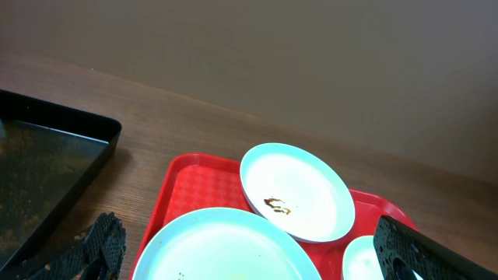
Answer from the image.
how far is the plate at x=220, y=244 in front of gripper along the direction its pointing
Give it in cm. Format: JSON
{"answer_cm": 13}
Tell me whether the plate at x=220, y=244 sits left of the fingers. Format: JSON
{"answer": true}
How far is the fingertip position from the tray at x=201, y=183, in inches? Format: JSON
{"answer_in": 11}
